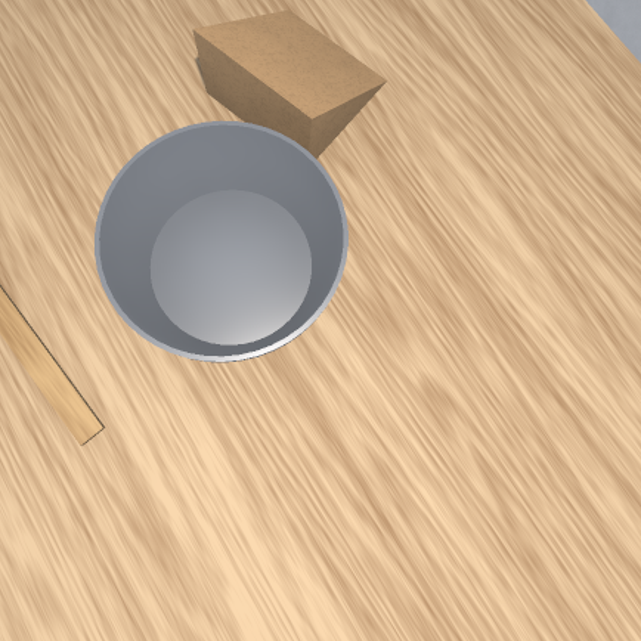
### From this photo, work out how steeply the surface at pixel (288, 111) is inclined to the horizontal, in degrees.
89

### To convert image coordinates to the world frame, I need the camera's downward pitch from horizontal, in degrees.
79

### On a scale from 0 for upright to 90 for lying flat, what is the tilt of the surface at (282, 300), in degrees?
90

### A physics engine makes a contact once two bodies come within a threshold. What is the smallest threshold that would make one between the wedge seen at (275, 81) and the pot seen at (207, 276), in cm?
1.2

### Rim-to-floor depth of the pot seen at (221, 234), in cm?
4.6

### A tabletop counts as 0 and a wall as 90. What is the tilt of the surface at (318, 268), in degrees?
69

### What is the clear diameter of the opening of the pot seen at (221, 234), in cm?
10.3

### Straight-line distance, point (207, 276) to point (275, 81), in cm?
9.8

